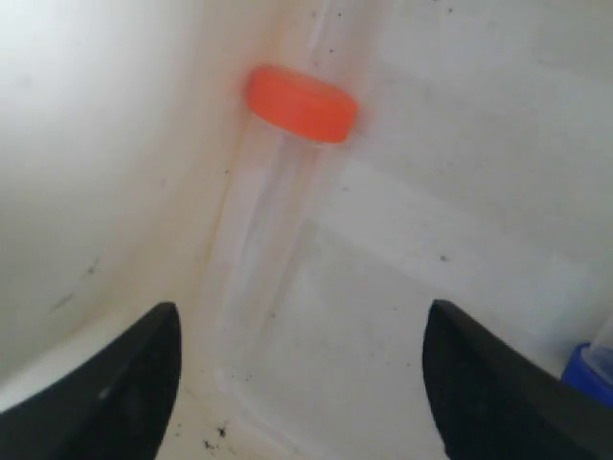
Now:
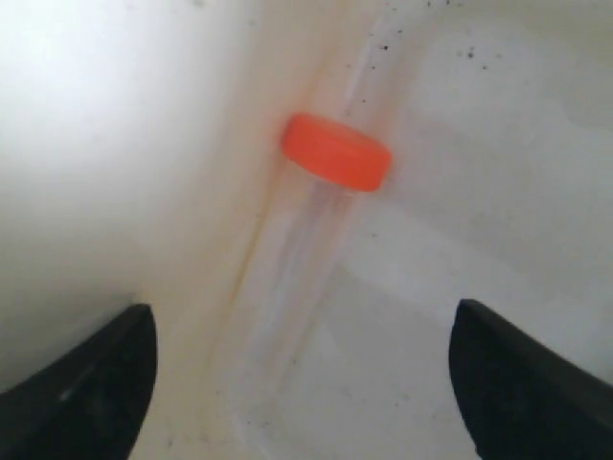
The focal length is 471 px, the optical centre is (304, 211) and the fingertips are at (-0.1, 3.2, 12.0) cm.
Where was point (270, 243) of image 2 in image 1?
[241, 200]
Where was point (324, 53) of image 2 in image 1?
[286, 0]
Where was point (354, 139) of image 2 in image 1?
[321, 90]
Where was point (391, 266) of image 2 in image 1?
[362, 219]
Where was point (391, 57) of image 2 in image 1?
[358, 4]
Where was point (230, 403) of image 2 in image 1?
[212, 358]
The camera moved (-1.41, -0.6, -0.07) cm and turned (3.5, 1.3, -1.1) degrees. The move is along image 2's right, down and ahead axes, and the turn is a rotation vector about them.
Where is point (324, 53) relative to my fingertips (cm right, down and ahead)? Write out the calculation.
In image 1: (286, 0)
Lens distortion: small
Corrected for the turn = (286, 0) rotated by (-3.5, -1.3, 1.1) degrees = (280, 33)
Shift in x = 280 - 324 = -44 px
Pixels from centre = 280 - 304 = -24 px
Depth = (focal length * move right - pixels from centre * move ahead) / shift = (471 * (-1.41) - (-24) * (-0.07)) / (-44) = (-664.11 - 1.68) / (-44) = -665.79 / (-44) = 15.1 cm
Right of the camera = (x - centre x) * depth / focal length = (324 - 304) * 15.1 / 471 = 0.6 cm
Down from the camera = (y - centre y) * depth / focal length = (53 - 211) * 15.1 / 471 = -5.1 cm
Offset = (right, down, depth) - fingertips = (0.6, -5.1, 15.1) - (-0.1, 3.2, 12.0) = (0.7, -8.3, 3.1) cm
Between the fingers? no
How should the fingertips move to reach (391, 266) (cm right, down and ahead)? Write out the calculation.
In image 1: (362, 219)
Lens distortion: small
Corrected for the turn = (362, 219) rotated by (-3.5, -1.3, 1.1) degrees = (351, 249)
Shift in x = 351 - 391 = -40 px
Pixels from centre = 351 - 304 = 47 px
Depth = (focal length * move right - pixels from centre * move ahead) / shift = (471 * (-1.41) - 47 * (-0.07)) / (-40) = (-664.11 - (-3.29)) / (-40) = -660.82 / (-40) = 16.5 cm
Right of the camera = (x - centre x) * depth / focal length = (391 - 304) * 16.5 / 471 = 3.0 cm
Down from the camera = (y - centre y) * depth / focal length = (266 - 211) * 16.5 / 471 = 1.9 cm
Offset = (right, down, depth) - fingertips = (3.0, 1.9, 16.5) - (-0.1, 3.2, 12.0) = (3.1, -1.3, 4.5) cm
Between the fingers? no
